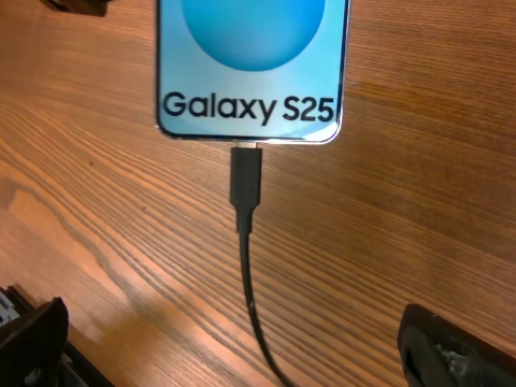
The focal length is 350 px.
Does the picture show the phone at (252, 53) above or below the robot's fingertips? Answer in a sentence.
In the picture, the phone at (252, 53) is above the robot's fingertips.
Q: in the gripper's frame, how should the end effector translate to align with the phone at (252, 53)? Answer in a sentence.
You'd go 0.6 cm right and 6.5 cm up.
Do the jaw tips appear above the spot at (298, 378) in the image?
Yes.
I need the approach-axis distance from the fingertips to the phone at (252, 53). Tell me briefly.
6.2 cm along the approach axis.
